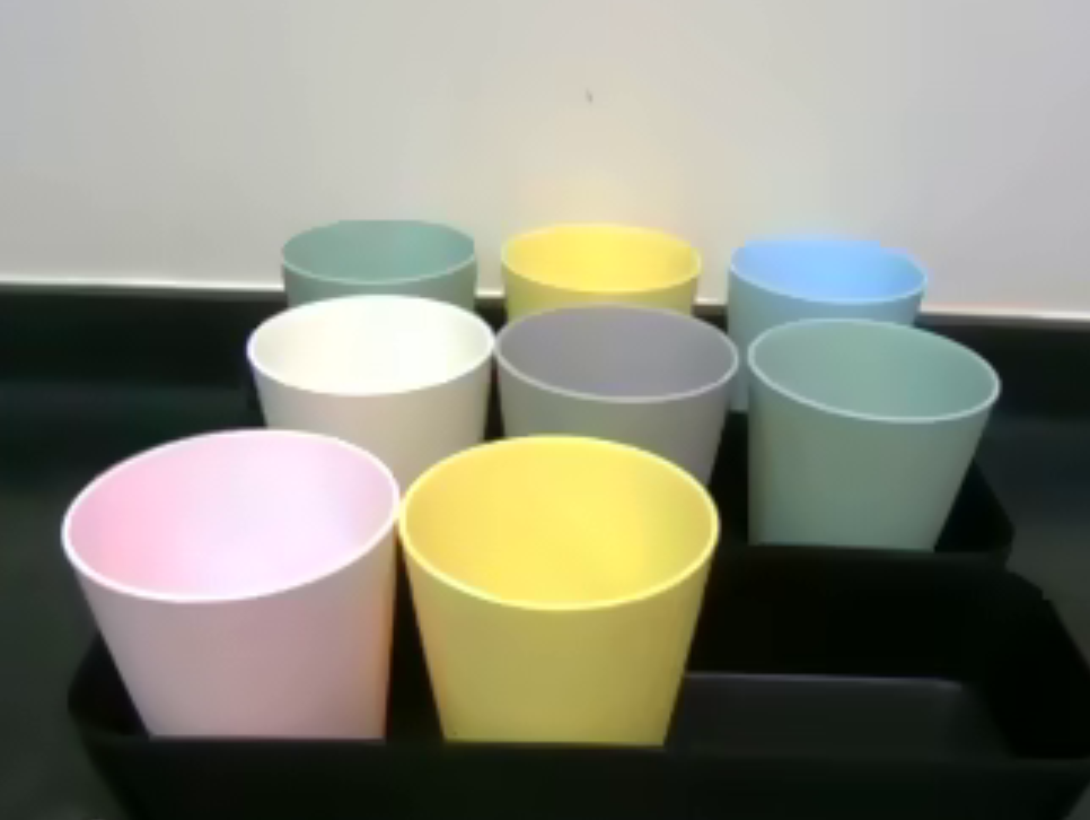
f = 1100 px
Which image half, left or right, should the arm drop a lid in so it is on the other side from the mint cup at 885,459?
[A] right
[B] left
[B] left
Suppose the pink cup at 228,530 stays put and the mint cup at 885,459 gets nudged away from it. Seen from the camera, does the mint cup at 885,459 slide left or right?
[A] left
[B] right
[B] right
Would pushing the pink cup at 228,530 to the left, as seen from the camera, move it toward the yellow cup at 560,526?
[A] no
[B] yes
[A] no
